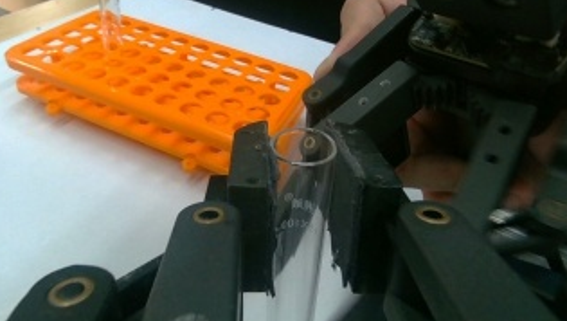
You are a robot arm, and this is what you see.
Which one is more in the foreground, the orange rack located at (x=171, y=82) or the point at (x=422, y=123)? the point at (x=422, y=123)
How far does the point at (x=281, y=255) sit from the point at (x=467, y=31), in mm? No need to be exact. 91mm
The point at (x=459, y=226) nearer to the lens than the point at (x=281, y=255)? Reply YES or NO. YES
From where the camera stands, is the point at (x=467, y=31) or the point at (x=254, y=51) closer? the point at (x=467, y=31)
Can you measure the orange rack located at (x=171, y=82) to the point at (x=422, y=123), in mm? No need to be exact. 205mm
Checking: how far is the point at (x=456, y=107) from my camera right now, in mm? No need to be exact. 138mm
